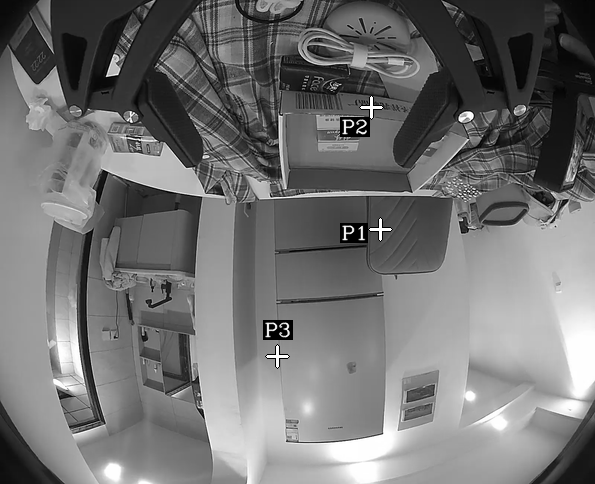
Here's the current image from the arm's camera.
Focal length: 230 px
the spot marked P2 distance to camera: 215 millimetres.
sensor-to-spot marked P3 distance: 1486 millimetres.
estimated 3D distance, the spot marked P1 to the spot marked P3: 1355 millimetres.
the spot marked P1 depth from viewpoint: 538 millimetres.
